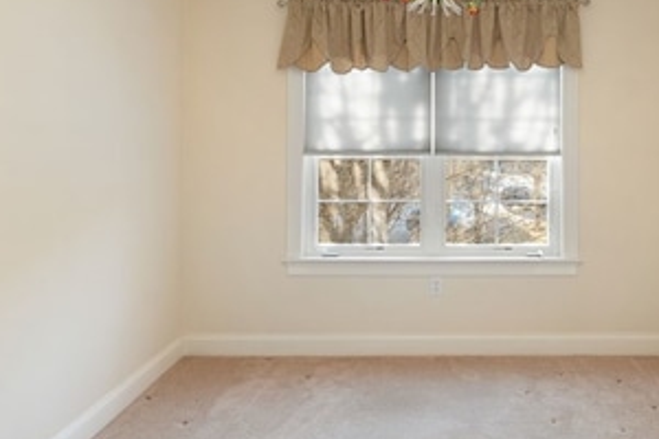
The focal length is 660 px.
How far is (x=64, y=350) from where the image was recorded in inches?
123

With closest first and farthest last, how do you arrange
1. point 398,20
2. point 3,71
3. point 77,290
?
point 3,71 < point 77,290 < point 398,20

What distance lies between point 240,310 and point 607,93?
8.97 ft

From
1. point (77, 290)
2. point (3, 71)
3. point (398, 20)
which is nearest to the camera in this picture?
point (3, 71)

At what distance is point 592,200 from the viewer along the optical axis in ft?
13.2

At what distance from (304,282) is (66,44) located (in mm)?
2020

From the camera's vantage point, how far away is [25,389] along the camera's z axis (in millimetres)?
2865

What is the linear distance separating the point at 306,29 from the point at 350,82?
426mm

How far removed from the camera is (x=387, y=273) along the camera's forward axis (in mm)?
4247

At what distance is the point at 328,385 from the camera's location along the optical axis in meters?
3.84

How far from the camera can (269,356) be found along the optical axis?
14.3ft

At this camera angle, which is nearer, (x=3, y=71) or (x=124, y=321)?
(x=3, y=71)

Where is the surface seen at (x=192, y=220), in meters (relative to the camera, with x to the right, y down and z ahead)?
(-0.85, -0.01, 4.38)

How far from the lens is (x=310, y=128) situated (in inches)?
166

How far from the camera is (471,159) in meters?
4.15

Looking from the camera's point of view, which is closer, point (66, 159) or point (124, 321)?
point (66, 159)

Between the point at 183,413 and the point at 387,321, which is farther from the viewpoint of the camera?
the point at 387,321

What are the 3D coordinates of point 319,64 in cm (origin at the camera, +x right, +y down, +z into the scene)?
(-5, -98, 407)

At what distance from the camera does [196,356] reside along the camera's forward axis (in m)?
4.41

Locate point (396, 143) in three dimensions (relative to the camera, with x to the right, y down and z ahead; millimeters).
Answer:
(441, -491, 4151)

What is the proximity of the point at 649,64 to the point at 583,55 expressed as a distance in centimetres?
43

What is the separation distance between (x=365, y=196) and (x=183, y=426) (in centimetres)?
172

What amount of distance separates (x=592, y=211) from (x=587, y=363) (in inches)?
36.9
